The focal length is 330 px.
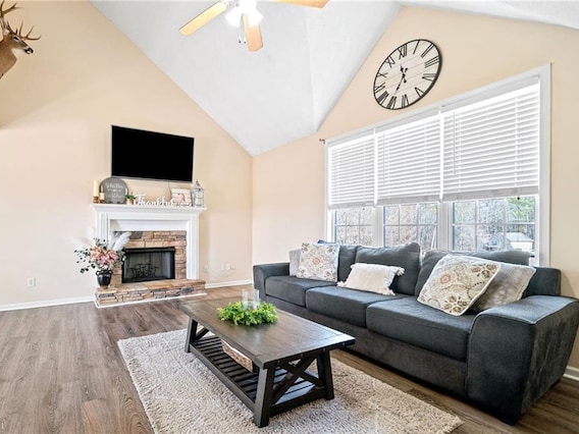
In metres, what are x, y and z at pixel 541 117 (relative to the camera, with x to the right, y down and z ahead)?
(2.01, -0.79, 2.57)

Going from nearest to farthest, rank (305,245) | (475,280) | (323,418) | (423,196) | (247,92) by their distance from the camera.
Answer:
(323,418), (475,280), (423,196), (305,245), (247,92)

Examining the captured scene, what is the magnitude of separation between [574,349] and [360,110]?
10.5ft

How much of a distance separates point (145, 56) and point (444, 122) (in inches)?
192

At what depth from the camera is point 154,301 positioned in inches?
196

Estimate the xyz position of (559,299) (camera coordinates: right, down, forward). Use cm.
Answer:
(186, 57, 223)

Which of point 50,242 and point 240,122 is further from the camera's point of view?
point 240,122

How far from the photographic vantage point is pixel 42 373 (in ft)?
8.46

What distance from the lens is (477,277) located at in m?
2.34

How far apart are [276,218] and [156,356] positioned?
3406mm

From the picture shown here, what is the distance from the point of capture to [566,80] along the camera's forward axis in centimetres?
244

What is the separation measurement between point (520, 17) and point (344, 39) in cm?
180

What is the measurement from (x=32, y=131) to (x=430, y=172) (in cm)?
526

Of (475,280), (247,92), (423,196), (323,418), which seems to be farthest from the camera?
(247,92)

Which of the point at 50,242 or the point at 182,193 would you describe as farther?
the point at 182,193

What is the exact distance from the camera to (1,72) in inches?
142

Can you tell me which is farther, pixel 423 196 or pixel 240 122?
pixel 240 122

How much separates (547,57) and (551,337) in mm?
2128

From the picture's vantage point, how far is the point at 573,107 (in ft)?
7.87

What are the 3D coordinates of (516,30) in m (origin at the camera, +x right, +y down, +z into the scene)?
(1.90, -1.56, 2.71)

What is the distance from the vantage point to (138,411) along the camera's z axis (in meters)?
2.03

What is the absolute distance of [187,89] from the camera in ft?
19.1

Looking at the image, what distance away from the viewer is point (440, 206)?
3.34m
